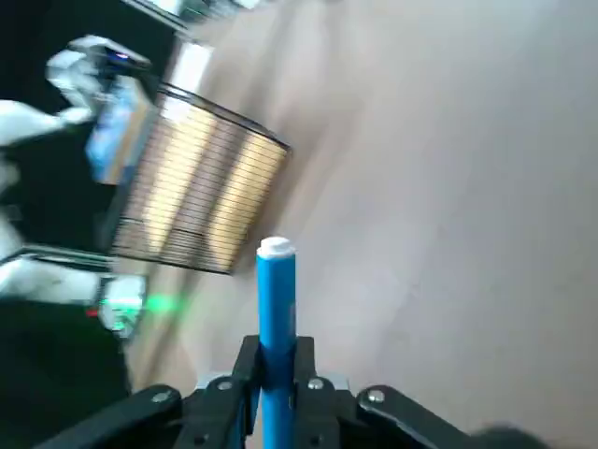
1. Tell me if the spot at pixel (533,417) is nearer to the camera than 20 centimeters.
no
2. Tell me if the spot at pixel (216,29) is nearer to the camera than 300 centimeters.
yes
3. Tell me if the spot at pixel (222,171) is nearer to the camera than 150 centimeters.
yes
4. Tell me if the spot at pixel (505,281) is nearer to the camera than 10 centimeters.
no
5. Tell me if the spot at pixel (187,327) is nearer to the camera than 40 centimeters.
no
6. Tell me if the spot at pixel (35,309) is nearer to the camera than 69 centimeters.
no
